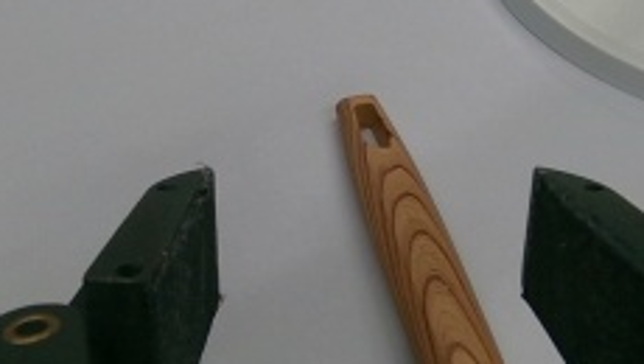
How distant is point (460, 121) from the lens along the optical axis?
8.89 inches

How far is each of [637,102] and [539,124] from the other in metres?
0.044

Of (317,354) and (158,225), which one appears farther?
(317,354)

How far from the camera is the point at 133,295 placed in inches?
2.76

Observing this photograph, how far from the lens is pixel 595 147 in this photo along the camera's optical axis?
22.3 centimetres

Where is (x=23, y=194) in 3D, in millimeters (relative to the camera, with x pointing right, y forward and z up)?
(-98, 196, -4)

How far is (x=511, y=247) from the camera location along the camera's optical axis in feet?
0.642

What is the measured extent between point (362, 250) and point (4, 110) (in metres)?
0.138

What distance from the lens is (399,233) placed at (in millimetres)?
176

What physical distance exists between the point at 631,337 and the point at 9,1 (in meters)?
0.260

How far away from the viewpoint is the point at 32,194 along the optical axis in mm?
196

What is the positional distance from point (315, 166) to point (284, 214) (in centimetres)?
2.2

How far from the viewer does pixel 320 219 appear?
0.197m

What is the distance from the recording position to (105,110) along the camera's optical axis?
218 millimetres

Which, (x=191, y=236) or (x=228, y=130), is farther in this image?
(x=228, y=130)

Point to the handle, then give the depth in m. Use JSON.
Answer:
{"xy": [429, 270], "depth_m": 0.168}

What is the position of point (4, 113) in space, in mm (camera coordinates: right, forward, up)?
(-114, 215, 25)

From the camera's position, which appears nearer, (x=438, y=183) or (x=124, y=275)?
(x=124, y=275)
